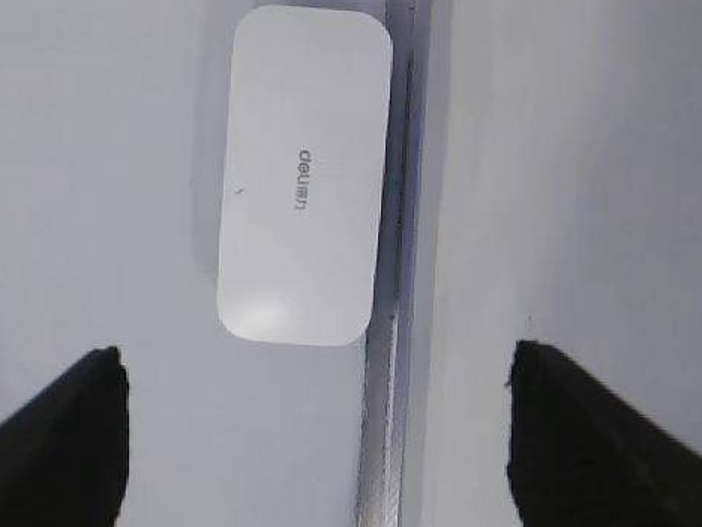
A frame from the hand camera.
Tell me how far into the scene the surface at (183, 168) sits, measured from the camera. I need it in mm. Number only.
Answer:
312
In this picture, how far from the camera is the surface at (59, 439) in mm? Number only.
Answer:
91
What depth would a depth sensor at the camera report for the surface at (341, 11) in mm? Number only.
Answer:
281
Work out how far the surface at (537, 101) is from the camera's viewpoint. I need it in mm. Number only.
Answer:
319
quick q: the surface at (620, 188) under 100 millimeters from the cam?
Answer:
no
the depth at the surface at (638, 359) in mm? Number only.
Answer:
332
